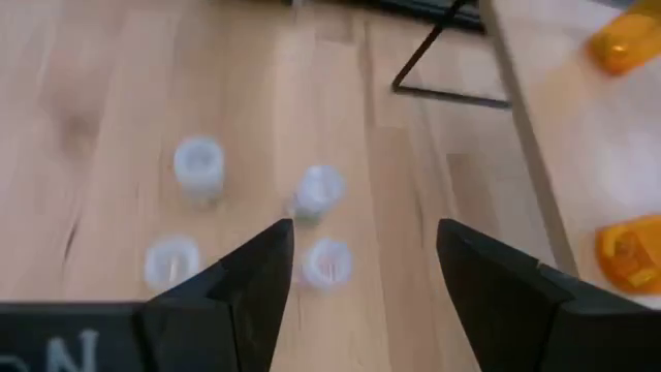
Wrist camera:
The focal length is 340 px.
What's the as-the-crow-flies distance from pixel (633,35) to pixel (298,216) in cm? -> Around 27.7 centimeters.
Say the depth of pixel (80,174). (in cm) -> Around 24.9 centimeters.
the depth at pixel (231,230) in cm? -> Around 26.8 centimeters.
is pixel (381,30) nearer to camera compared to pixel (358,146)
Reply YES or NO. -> NO.
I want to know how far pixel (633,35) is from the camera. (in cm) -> Around 23.0 centimeters.
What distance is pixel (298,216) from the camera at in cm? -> Around 28.8 centimeters.
